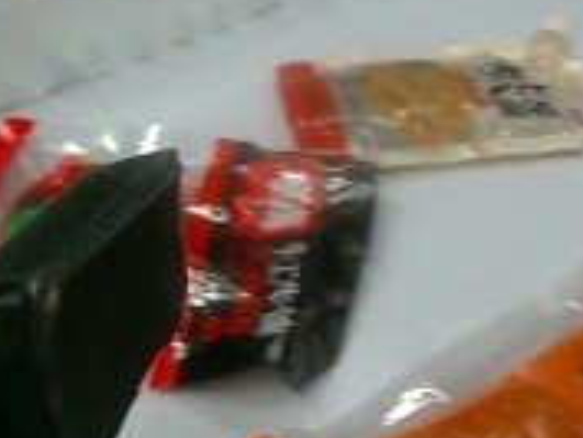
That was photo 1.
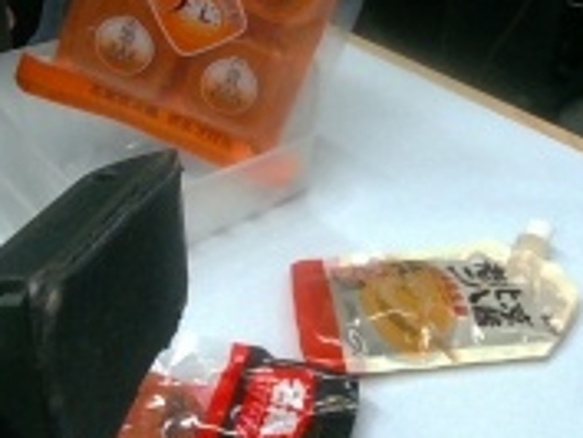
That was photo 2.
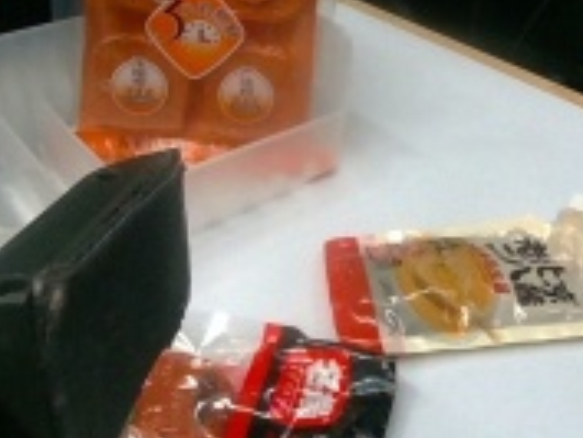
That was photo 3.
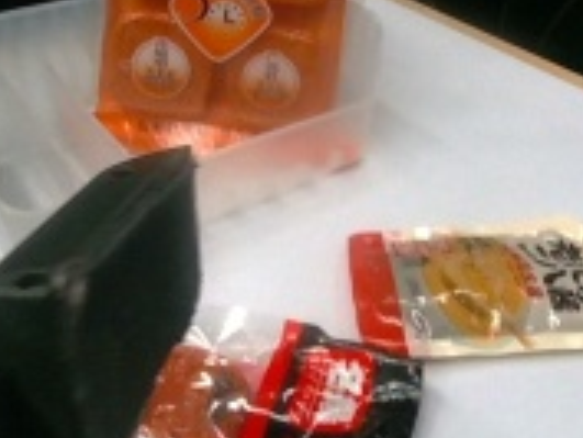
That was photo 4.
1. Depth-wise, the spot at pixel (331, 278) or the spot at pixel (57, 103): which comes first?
It looks like the spot at pixel (331, 278) is nearer.
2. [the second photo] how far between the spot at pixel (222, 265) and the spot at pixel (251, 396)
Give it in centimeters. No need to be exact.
Just about 12 cm.
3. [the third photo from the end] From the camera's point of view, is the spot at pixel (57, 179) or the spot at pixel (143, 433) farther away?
I think the spot at pixel (57, 179).
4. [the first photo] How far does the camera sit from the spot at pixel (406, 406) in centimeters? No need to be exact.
Roughly 22 cm.
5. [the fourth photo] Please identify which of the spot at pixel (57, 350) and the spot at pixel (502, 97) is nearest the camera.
The spot at pixel (57, 350), it seems.
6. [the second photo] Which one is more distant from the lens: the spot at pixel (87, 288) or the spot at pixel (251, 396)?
I think the spot at pixel (251, 396).
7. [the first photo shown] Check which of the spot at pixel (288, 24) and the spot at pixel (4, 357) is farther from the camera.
Farther: the spot at pixel (288, 24)
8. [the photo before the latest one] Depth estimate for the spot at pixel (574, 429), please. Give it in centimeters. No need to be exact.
Around 32 cm.
